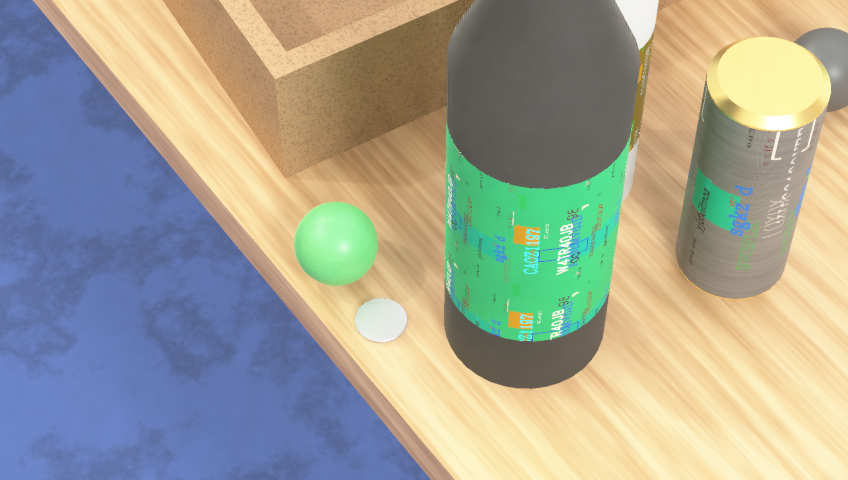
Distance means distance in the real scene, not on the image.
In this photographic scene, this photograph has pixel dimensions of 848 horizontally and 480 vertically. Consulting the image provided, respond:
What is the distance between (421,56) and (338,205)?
0.095 metres

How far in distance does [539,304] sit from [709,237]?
10.0cm

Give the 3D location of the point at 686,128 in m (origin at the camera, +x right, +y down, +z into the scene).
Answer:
(0.134, -0.057, 0.958)

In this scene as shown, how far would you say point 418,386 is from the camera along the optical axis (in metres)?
0.867

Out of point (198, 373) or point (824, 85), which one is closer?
point (824, 85)

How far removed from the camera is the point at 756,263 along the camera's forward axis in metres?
0.867

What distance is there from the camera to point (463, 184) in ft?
2.521

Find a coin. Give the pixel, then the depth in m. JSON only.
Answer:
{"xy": [381, 320], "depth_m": 0.886}

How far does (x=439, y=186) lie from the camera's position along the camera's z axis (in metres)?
0.936

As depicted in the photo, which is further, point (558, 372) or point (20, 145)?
point (20, 145)

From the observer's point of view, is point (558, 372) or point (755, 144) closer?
point (755, 144)

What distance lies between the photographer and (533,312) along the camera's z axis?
0.815 m

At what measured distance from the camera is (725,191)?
0.829 metres

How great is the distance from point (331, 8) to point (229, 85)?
0.080 m

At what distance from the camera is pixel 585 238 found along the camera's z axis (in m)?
0.781

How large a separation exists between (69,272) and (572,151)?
1.244 metres

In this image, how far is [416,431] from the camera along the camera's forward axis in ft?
2.802

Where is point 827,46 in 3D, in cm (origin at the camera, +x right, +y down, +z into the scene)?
(20.1, -9.6, 93.4)
